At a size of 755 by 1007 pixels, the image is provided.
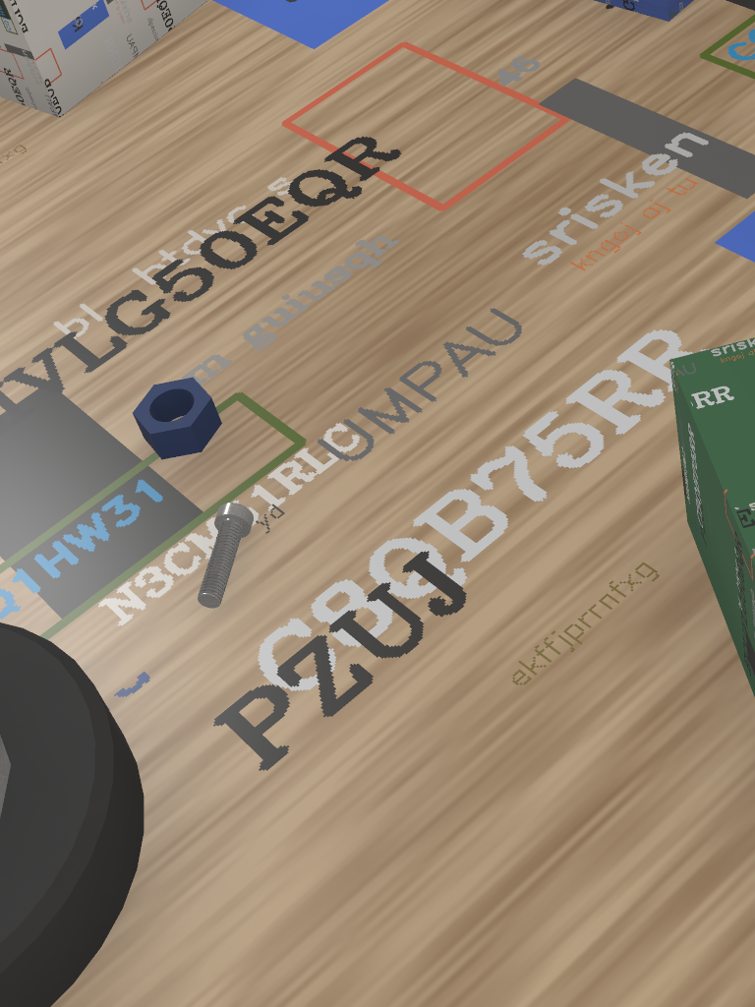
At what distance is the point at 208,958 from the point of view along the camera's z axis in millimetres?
433

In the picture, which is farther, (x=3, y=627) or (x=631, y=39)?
(x=631, y=39)

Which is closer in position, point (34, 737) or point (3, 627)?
point (34, 737)

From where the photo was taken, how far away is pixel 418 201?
64.0 centimetres

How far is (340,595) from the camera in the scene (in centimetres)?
50.9

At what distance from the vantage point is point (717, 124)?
631 mm

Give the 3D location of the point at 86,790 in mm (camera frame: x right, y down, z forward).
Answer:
(-80, 79, 436)

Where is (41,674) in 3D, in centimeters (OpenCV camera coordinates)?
(-9.9, 5.0, 46.7)

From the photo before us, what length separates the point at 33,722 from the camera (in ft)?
1.496

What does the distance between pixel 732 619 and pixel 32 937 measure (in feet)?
0.693

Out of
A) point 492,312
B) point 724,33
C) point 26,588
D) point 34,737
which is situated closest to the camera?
point 34,737

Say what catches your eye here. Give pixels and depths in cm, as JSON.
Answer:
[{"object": "nut", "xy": [172, 407], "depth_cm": 57.9}]

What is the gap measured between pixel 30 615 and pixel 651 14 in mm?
378

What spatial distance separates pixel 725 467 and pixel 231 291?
0.269m

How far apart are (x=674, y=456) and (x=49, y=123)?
0.372 m

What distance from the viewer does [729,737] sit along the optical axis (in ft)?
1.456

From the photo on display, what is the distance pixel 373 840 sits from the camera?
1.465 ft

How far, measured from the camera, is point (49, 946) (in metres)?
0.418
